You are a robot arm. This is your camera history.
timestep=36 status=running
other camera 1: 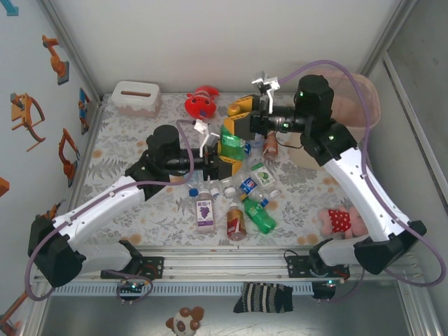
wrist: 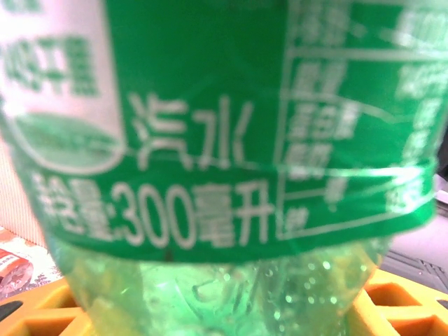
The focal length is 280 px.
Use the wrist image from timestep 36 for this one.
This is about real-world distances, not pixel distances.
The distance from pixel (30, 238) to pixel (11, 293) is 11 cm.
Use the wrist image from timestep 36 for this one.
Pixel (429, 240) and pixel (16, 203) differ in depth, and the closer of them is pixel (16, 203).
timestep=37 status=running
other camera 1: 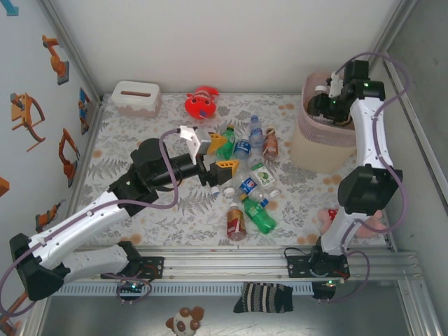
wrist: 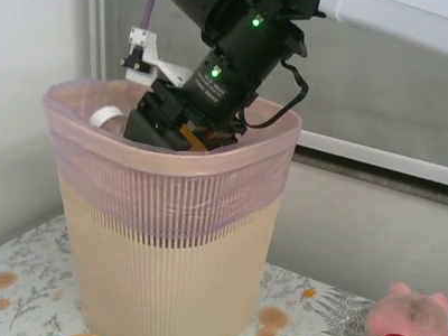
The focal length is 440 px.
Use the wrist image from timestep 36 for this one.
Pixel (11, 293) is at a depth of 34 cm.
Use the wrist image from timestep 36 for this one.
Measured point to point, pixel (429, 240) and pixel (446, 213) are 10 cm apart.
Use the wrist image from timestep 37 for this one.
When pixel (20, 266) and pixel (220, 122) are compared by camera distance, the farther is pixel (20, 266).
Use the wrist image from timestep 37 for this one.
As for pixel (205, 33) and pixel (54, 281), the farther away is pixel (54, 281).
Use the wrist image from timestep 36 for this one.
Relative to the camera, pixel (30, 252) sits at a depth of 42 cm.
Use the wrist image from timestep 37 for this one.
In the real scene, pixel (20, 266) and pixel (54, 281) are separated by 7 cm, point to point.
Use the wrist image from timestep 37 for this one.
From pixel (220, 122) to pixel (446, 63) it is 41 cm.
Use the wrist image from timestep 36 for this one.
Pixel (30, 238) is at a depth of 43 cm.
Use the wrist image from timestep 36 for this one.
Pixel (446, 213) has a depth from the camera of 81 cm.
